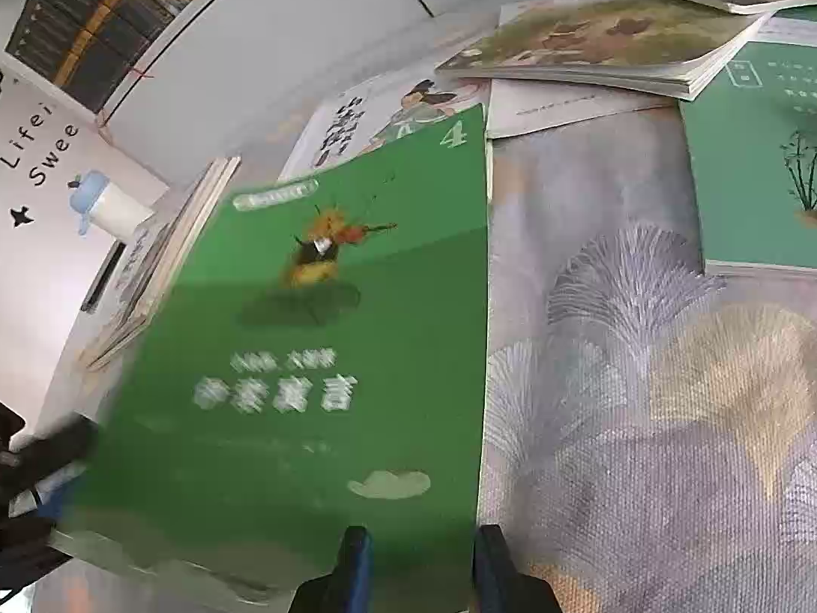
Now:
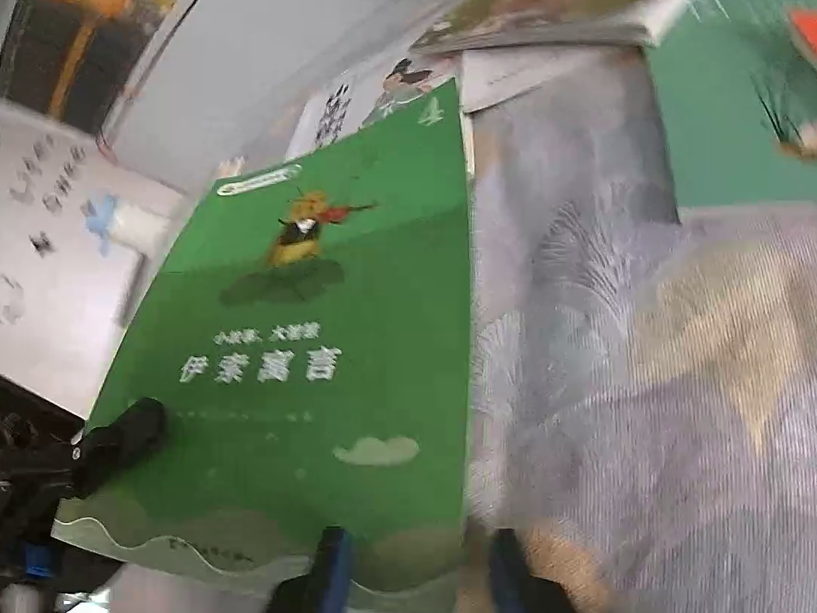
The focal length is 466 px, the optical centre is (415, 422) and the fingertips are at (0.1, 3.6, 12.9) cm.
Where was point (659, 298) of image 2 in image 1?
[680, 344]
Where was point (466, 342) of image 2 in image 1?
[482, 373]
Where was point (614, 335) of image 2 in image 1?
[633, 375]
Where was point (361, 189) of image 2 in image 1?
[378, 209]
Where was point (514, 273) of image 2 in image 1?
[531, 302]
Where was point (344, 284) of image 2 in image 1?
[360, 309]
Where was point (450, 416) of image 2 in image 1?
[463, 452]
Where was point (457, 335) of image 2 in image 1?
[472, 365]
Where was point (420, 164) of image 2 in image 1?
[439, 186]
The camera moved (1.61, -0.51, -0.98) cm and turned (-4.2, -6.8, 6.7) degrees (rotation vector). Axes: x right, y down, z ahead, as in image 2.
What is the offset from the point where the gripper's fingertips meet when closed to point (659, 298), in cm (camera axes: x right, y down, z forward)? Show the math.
In image 1: (680, 344)
Lens distortion: large, but it mostly cancels out here
With the camera's turn undone = (680, 344) rotated by (4.2, 6.8, -6.7) degrees = (750, 264)
Disparity in x = 750 - 659 = 91 px
Pixels from centre = 750 - 415 = 335 px
Depth = (focal length * move right - pixels from centre * move ahead) / disparity = (466 * 1.61 - 335 * (-0.98)) / 91 = (750.26 - (-328.3)) / 91 = 1078.56 / 91 = 11.9 cm
Right of the camera ≈ 7.1 cm
Down from the camera ≈ -3.6 cm
Offset = (right, down, depth) - fingertips = (7.1, -3.6, 11.9) - (0.1, 3.6, 12.9) = (7.0, -7.2, -1.0) cm
Between the fingers? no
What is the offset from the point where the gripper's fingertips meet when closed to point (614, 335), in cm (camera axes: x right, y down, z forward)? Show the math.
In image 1: (633, 375)
Lens distortion: large, but it mostly cancels out here
With the camera's turn undone = (633, 375) rotated by (4.2, 6.8, -6.7) degrees = (698, 305)
Disparity in x = 698 - 614 = 84 px
Pixels from centre = 698 - 415 = 283 px
Depth = (focal length * move right - pixels from centre * move ahead) / disparity = (466 * 1.61 - 283 * (-0.98)) / 84 = (750.26 - (-277.34)) / 84 = 1027.6 / 84 = 12.2 cm
Right of the camera ≈ 5.7 cm
Down from the camera ≈ -2.5 cm
Offset = (right, down, depth) - fingertips = (5.7, -2.5, 12.2) - (0.1, 3.6, 12.9) = (5.6, -6.1, -0.7) cm
Between the fingers? no
